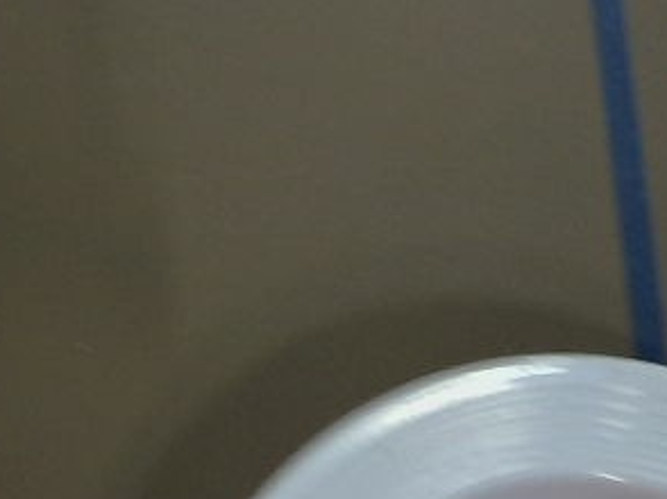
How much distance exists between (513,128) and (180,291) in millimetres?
109

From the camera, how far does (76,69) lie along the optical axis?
30.3 cm

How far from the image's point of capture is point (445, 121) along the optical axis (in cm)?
31.4

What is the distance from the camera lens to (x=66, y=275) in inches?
11.81

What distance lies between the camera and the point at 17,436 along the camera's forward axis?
29.6cm

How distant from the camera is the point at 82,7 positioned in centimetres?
30.4

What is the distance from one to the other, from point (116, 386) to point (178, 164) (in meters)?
0.07

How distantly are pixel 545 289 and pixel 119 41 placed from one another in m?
0.14

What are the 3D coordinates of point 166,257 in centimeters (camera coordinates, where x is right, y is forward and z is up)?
(-4.8, 30.4, -0.2)

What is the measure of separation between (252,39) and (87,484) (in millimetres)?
136

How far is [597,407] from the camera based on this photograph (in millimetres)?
290

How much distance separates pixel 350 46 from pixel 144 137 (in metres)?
0.07

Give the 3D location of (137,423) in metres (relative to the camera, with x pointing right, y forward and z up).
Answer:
(-0.056, 0.301, -0.049)

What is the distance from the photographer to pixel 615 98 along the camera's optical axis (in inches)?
12.61

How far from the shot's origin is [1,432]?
29.6 cm

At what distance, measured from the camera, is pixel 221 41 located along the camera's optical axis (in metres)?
0.31

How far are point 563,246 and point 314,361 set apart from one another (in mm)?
81

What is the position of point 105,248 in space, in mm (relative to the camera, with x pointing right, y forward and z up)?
(-66, 302, 0)
